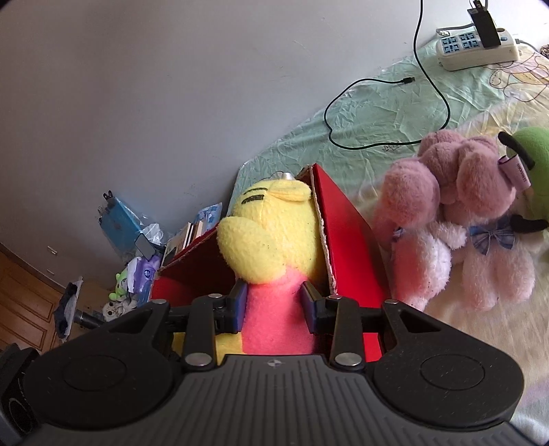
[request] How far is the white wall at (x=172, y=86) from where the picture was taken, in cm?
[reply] About 51.4 cm
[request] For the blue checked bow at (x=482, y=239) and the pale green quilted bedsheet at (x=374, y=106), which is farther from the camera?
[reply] The pale green quilted bedsheet
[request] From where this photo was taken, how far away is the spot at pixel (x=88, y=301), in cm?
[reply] About 91.4 cm
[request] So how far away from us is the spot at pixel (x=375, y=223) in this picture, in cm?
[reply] About 23.0 cm
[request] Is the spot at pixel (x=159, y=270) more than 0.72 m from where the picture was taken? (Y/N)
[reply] N
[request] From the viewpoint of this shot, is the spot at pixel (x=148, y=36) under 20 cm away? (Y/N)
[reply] N
